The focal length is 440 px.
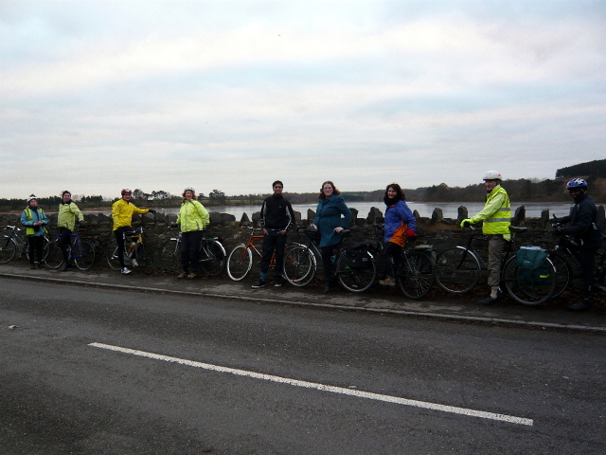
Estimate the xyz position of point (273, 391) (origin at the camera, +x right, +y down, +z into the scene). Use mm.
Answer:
(-289, 1589, 4266)

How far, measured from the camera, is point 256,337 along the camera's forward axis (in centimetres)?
604

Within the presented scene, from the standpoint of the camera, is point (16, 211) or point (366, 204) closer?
point (366, 204)

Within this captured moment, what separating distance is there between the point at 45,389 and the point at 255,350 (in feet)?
7.41

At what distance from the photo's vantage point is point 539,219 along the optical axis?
8148mm

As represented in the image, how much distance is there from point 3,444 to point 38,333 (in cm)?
330

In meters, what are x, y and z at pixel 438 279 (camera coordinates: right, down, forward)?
(2.64, 1.00, 8.58)

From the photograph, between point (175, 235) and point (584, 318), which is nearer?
point (584, 318)

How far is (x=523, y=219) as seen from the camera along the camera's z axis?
820 centimetres

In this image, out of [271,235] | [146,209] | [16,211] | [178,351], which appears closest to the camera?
[178,351]

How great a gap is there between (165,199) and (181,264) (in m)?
4.18

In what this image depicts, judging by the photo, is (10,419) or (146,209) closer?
(10,419)

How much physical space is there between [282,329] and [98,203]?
44.8ft

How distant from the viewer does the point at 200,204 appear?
34.8ft

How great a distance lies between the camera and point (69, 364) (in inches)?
199

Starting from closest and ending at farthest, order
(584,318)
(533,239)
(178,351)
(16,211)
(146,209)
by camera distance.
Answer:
(178,351)
(584,318)
(533,239)
(146,209)
(16,211)

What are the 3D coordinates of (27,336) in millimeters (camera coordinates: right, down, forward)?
(-3850, 1531, 6172)

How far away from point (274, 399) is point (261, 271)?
5677mm

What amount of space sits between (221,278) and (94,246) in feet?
14.6

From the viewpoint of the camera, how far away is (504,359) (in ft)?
16.6

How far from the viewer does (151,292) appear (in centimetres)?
963

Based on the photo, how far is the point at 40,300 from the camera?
8680 millimetres

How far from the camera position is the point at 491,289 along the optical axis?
763 centimetres
